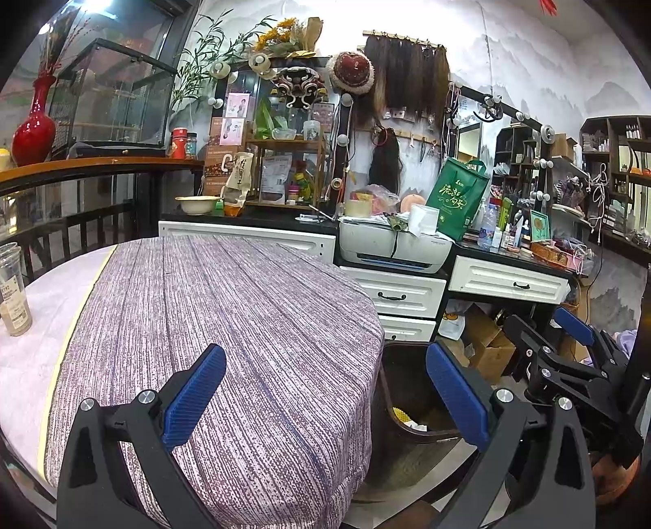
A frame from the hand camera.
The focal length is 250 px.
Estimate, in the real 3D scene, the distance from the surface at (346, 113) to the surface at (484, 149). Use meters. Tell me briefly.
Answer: Roughly 2.507 m.
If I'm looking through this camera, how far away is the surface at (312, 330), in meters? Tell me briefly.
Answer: About 0.329 m from the camera.
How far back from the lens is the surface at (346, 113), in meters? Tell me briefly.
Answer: Somewhere near 1.026 m.
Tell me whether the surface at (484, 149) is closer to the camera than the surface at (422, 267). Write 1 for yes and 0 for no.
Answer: 0
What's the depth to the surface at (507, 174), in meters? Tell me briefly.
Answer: Estimated at 1.933 m.
